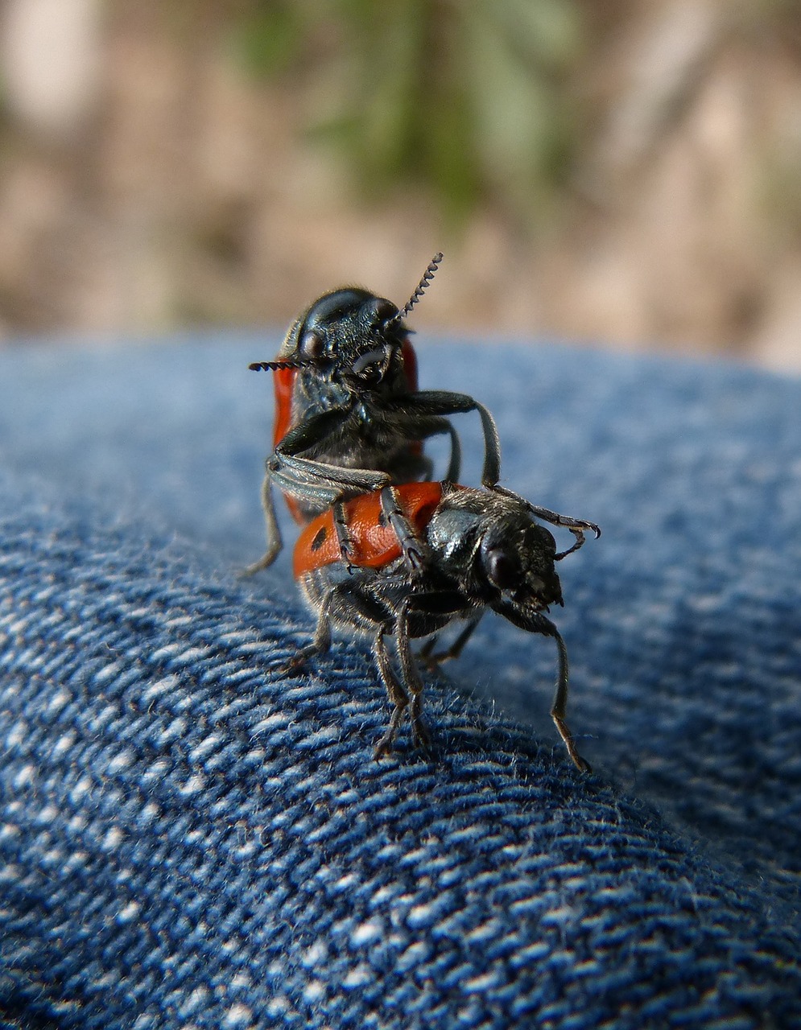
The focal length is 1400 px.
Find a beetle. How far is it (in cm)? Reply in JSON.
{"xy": [357, 411], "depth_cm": 3.8}
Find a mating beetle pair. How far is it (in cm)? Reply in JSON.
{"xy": [396, 502], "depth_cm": 3.3}
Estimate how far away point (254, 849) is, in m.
0.028
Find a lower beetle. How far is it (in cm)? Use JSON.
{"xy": [441, 591], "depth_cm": 3.3}
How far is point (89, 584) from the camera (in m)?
0.033
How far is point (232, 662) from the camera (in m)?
0.031
